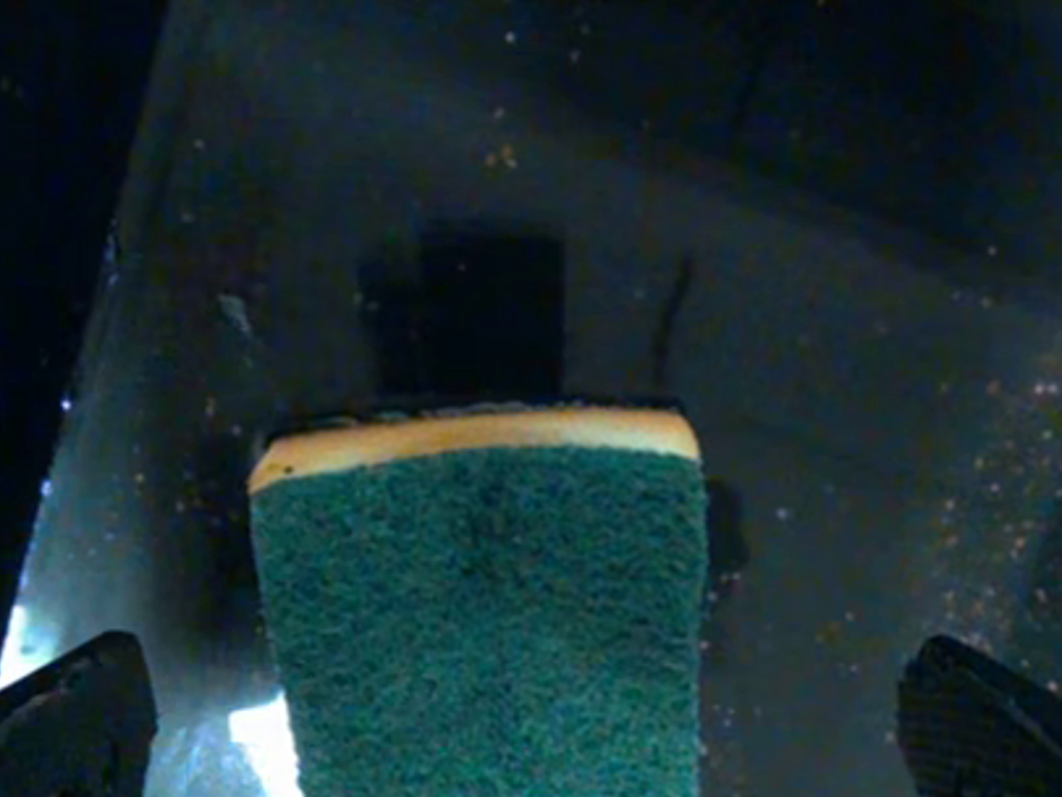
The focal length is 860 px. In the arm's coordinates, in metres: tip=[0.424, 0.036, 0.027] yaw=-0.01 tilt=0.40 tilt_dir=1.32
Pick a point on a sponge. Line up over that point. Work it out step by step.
Sponge: pixel (481, 617)
Spot straight below the gripper: (517, 680)
Error right in the picture: about -0.004 m
Error up in the picture: about 0.007 m
Picture right, in the arm's axes = (cos(yaw), sin(yaw)) = (cos(-0.01), sin(-0.01)) = (1.000, -0.010)
Picture up, in the arm's axes = (-sin(yaw), cos(yaw)) = (0.010, 1.000)
Move = error right * picture right + error up * picture up = -0.004 * (1.000, -0.010) + 0.007 * (0.010, 1.000) = (-0.004, 0.007) m
New position = tip + move = (0.424, 0.036) + (-0.004, 0.007) = (0.420, 0.043) m
Distance to move = sqrt((-0.004)^2 + 0.007^2) = 0.008 m
Already lined up (within 0.02 m)? 0.008 < 0.02, so yes
